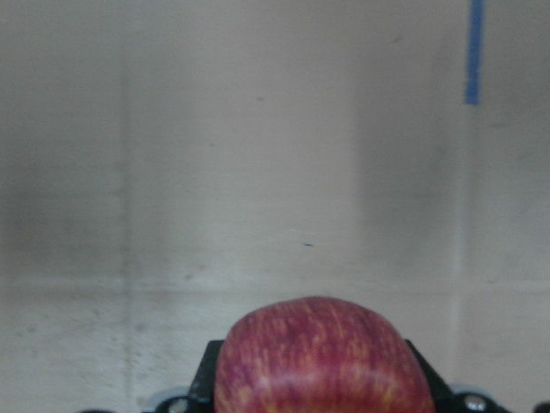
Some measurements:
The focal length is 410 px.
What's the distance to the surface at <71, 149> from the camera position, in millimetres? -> Estimated at 308 mm.
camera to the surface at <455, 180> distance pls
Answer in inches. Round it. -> 12 in or so.
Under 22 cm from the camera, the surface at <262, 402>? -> yes
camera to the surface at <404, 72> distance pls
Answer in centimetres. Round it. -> The surface at <404, 72> sits about 30 cm away.
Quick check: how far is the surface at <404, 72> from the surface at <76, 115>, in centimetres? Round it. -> Just about 24 cm.
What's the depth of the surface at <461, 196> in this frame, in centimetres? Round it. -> 30 cm.
